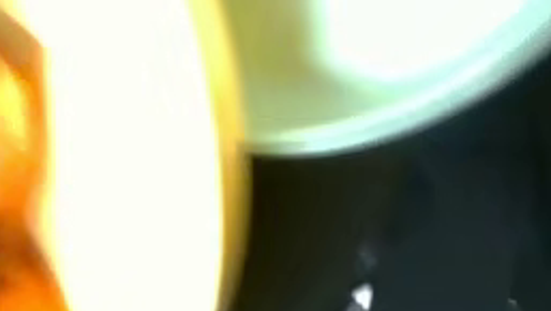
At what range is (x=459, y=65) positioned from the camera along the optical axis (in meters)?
0.125

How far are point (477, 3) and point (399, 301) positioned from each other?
0.203ft

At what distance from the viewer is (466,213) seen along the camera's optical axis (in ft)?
0.438

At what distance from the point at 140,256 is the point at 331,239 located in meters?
0.041

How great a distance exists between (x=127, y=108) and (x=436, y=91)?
62 millimetres

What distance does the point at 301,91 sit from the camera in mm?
142

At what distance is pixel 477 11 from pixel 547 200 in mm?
37

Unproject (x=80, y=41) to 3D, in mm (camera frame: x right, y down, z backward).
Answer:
(-38, -22, -153)

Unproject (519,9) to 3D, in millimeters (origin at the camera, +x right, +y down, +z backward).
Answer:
(43, -26, -119)

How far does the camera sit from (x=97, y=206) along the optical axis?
16.0 centimetres

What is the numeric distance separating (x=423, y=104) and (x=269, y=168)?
0.042 m

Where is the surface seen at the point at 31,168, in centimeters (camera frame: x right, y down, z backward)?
(-5.3, 0.3, -16.9)

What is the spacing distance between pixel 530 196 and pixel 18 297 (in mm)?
120

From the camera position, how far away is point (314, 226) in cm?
15.2

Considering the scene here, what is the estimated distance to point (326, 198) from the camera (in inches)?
5.90

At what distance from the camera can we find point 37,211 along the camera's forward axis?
6.77 inches

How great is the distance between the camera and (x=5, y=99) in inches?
6.46

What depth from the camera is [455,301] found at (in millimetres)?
136
